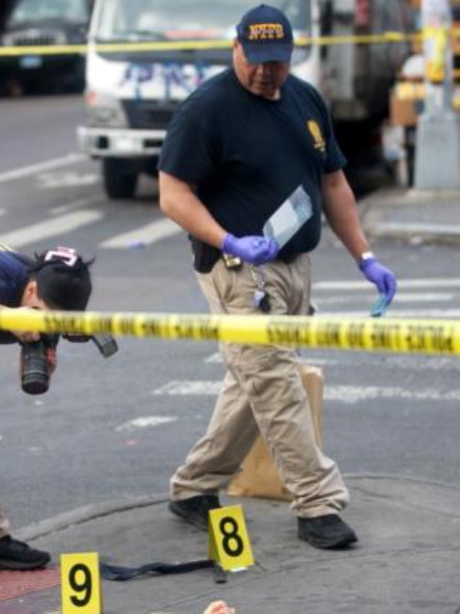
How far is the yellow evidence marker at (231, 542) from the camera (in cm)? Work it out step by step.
Edge pixels: (220, 507), (235, 572)
Actual span across the line of sight ~ 24.1 cm
Span in the image = sqrt((235 - 220)**2 + (572 - 507)**2) = 67 px
Focal length ~ 1760 px
Depth = focal length * actual span / span in the image = 1760 * 24.1 / 67 = 633.1 cm
